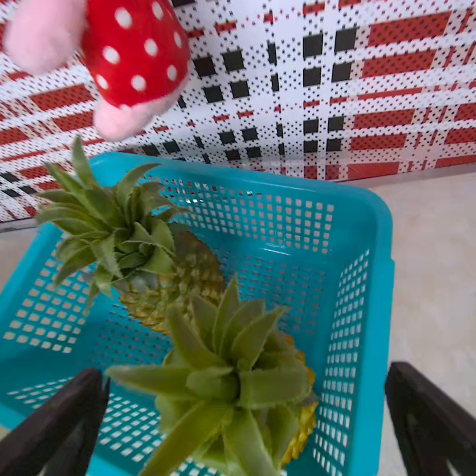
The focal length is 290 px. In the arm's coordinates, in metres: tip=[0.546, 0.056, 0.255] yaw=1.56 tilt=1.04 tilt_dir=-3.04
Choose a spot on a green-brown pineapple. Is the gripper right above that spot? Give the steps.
Green-brown pineapple: at (150, 258)
Going straight down, the gripper lands at: (260, 401)
Gap right in the image ≈ -0.089 m
Gap up in the image ≈ 0.093 m
Image right, in the arm's axes = (cos(yaw), sin(yaw)) = (cos(1.56), sin(1.56)) = (0.011, 1.000)
Image up, in the arm's axes = (-sin(yaw), cos(yaw)) = (-1.000, 0.011)
Move = gap right · image right + gap up · image up = -0.089 · (0.011, 1.000) + 0.093 · (-1.000, 0.011) = (-0.094, -0.088) m
New position = tip + move = (0.546, 0.056) + (-0.094, -0.088) = (0.452, -0.032) m
Length of the move = √((-0.094)² + (-0.088)²) = 0.129 m
Lined up (within 0.02 m)? 0.129 ≥ 0.02, so no
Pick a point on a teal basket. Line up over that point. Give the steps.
Teal basket: at (298, 234)
Going straight down, the gripper lands at: (260, 401)
Gap right in the image ≈ 0.029 m
Gap up in the image ≈ 0.166 m
Image right, in the arm's axes = (cos(yaw), sin(yaw)) = (cos(1.56), sin(1.56)) = (0.011, 1.000)
Image up, in the arm's axes = (-sin(yaw), cos(yaw)) = (-1.000, 0.011)
Move = gap right · image right + gap up · image up = 0.029 · (0.011, 1.000) + 0.166 · (-1.000, 0.011) = (-0.166, 0.031) m
New position = tip + move = (0.546, 0.056) + (-0.166, 0.031) = (0.380, 0.087) m
Length of the move = √((-0.166)² + 0.031²) = 0.169 m
Lined up to begin with (within 0.02 m)? 0.169 ≥ 0.02, so no
